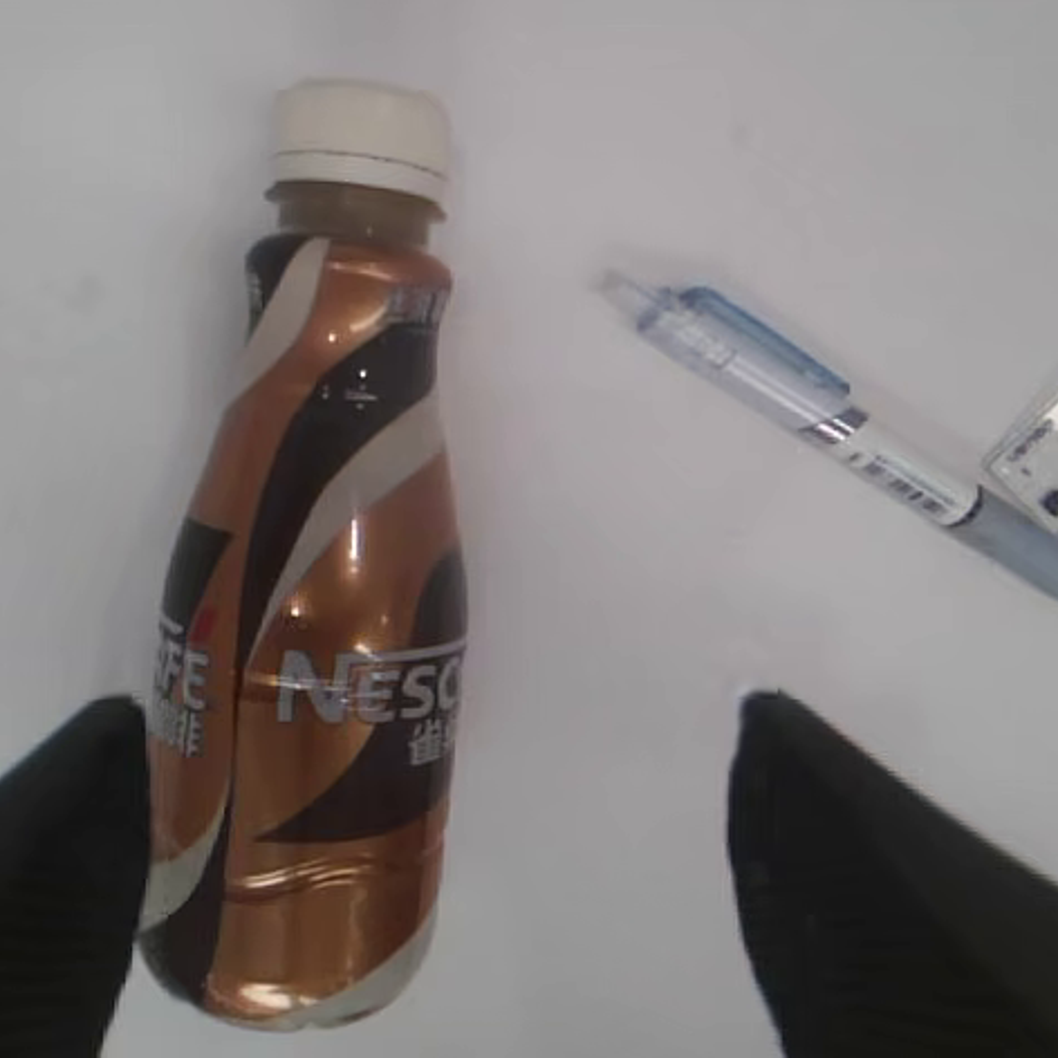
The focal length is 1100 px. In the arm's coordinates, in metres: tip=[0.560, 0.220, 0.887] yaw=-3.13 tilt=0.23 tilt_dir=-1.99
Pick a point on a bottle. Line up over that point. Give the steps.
Bottle: at (332, 633)
Going straight down, the gripper lands at: (397, 608)
Error right in the image: about -0.011 m
Error up in the image: about -0.004 m
Image right, in the arm's axes = (cos(yaw), sin(yaw)) = (cos(-3.13), sin(-3.13)) = (-1.000, -0.012)
Image up, in the arm's axes = (-sin(yaw), cos(yaw)) = (0.012, -1.000)
Move = error right * image right + error up * image up = -0.011 * (-1.000, -0.012) + (-0.004) * (0.012, -1.000) = (0.011, 0.004) m
New position = tip + move = (0.560, 0.220) + (0.011, 0.004) = (0.571, 0.224) m
Distance to move = sqrt(0.011^2 + 0.004^2) = 0.012 m
Lined up already (within 0.02 m)? 0.012 < 0.02, so yes
